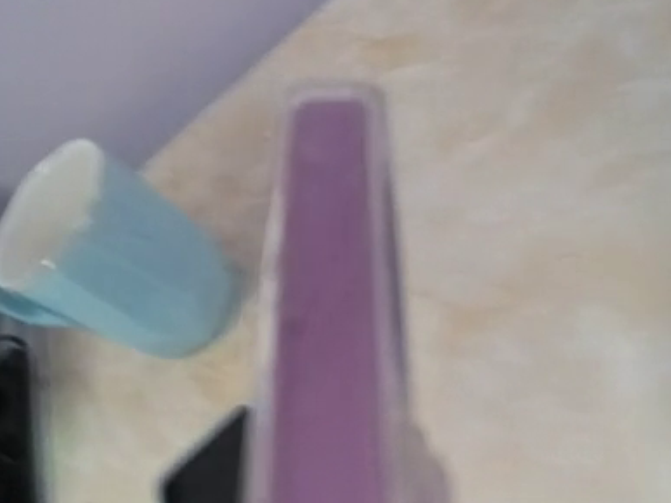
I want the depth gap: how far behind the spot at pixel <479, 479> is the spot at pixel <32, 97>?
Answer:
Depth difference is 27.2 cm.
camera to the spot at pixel <262, 209> distance pls
Answer:
It's about 50.2 cm away.
what depth is the spot at pixel <247, 118> at
Answer:
Looks like 56.1 cm.
Which is the more faraway one, the spot at pixel <340, 58> or the spot at pixel <66, 176>?
Answer:
The spot at pixel <340, 58>.
how far the spot at pixel <32, 97> from the spot at pixel <247, 118>
Answer:
It's about 16.8 cm.
How far away does the spot at pixel <231, 127> sit from the point where this was shot?
Answer:
About 56.8 cm.
